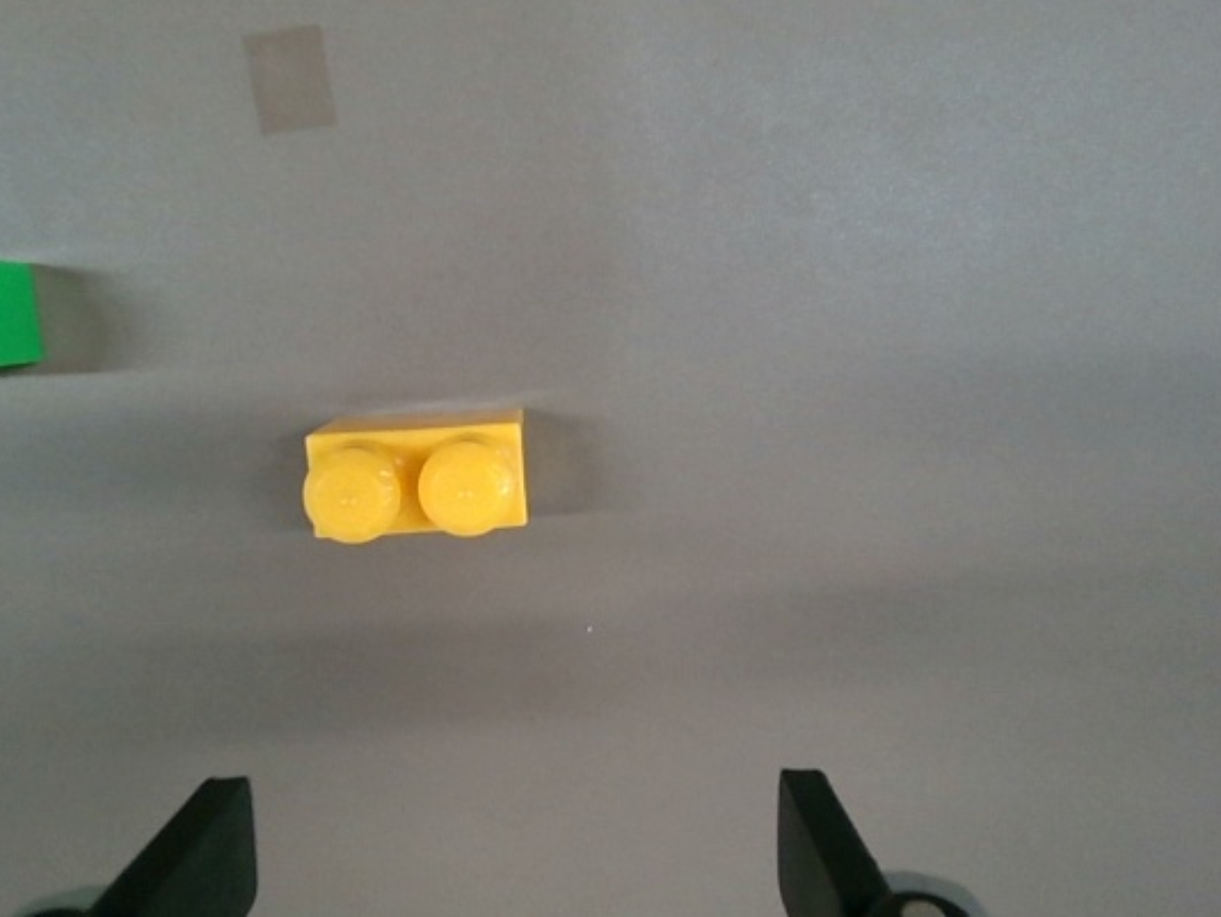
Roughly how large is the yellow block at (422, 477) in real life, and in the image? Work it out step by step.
Real span ~ 6.0 cm
Endpoints: (306, 483), (523, 472)
Span in the image = sqrt((523 - 306)**2 + (483 - 472)**2) = 217 px
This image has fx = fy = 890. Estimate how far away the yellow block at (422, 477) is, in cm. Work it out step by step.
Depth = focal length * real span / span in the image = 890 * 6.0 / 217 = 24.6 cm
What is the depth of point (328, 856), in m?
0.316
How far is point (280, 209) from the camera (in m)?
0.277
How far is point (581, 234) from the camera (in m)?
0.283
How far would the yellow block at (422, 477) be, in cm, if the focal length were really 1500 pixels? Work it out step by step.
Depth = focal length * real span / span in the image = 1500 * 6.0 / 217 = 41.5 cm
